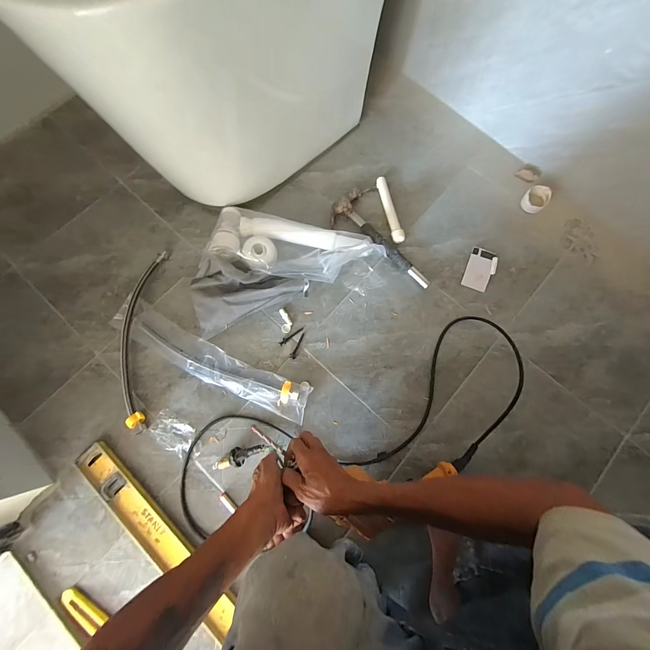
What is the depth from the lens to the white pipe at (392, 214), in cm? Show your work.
Opposite edges: (380, 176), (400, 243)
True span across the view ~ 15.9 cm
Span in pixels = sqrt((400 - 380)**2 + (243 - 176)**2) = 70 px
Focal length ~ 300 px
Depth = focal length * true span / span in pixels = 300 * 15.9 / 70 = 68.1 cm
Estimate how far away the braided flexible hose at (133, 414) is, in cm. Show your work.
Opposite edges: (158, 255), (133, 429)
True span across the view ~ 35.4 cm
Span in pixels = sqrt((158 - 133)**2 + (429 - 255)**2) = 176 px
Depth = focal length * true span / span in pixels = 300 * 35.4 / 176 = 60.3 cm
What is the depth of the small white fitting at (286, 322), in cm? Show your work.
Opposite edges: (283, 308), (287, 333)
True span across the view ~ 5.5 cm
Span in pixels = sqrt((287 - 283)**2 + (333 - 308)**2) = 25 px
Depth = focal length * true span / span in pixels = 300 * 5.5 / 25 = 66.0 cm
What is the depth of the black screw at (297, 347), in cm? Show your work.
Opposite edges: (304, 333), (291, 359)
True span across the view ~ 6.0 cm
Span in pixels = sqrt((304 - 291)**2 + (359 - 333)**2) = 29 px
Depth = focal length * true span / span in pixels = 300 * 6.0 / 29 = 62.1 cm
